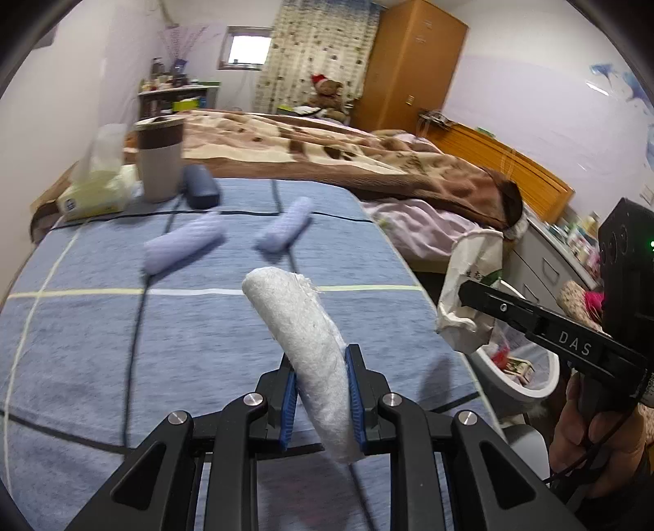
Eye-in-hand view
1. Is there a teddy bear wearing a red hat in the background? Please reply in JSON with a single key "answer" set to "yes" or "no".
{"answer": "yes"}
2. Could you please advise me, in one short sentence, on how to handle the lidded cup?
Grip it around the body and keep it upright in case there is liquid inside.
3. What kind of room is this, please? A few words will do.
A bedroom
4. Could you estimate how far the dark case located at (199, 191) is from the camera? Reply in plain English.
The dark case located at (199, 191) sits about 33.1cm away.
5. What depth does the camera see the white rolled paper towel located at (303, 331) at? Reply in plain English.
Approximately 10.1cm.
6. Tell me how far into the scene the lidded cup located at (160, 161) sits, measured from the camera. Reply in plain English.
That's 28.4cm.
